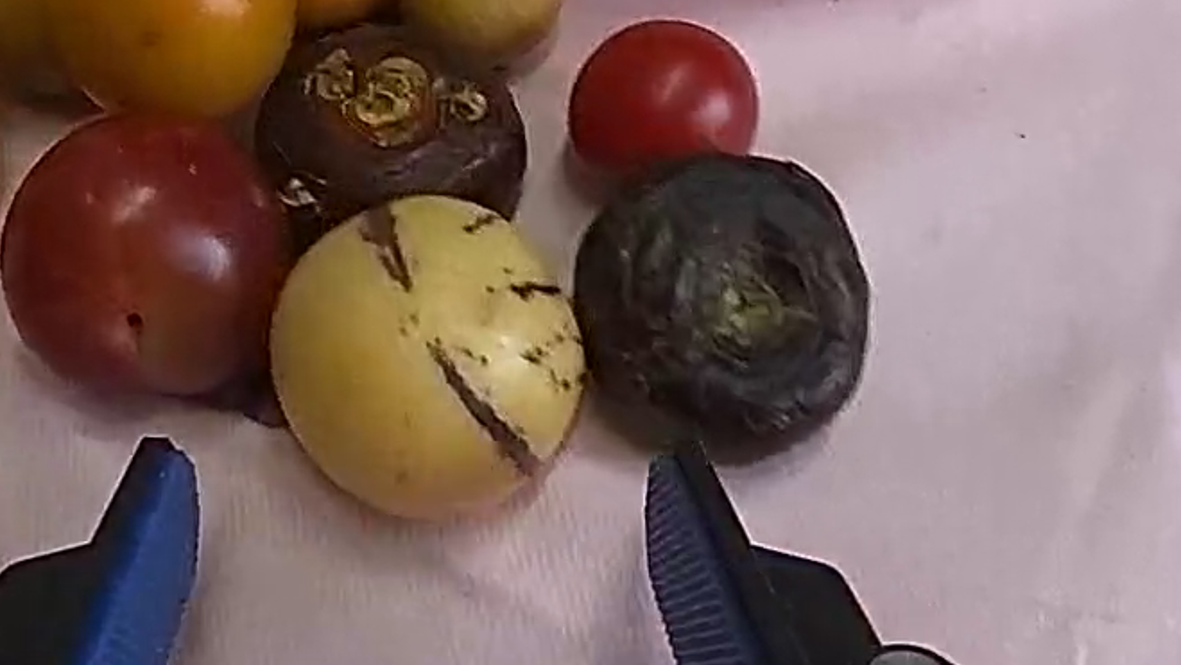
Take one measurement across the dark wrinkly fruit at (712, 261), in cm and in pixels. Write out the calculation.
Physical span ≈ 4.1 cm
Edges: (686, 157), (761, 454)
Span in the image = √((761 - 686)² + (454 - 157)²) = 306 px
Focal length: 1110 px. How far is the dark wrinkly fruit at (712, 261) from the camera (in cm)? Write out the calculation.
Distance = focal length × physical span / span in the image = 1110 × 4.1 / 306 = 14.9 cm
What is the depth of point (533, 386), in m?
0.129
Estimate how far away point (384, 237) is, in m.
0.135
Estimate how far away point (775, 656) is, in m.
0.082
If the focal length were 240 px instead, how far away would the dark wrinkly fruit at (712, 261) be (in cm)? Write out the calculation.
Distance = focal length × physical span / span in the image = 240 × 4.1 / 306 = 3.2 cm
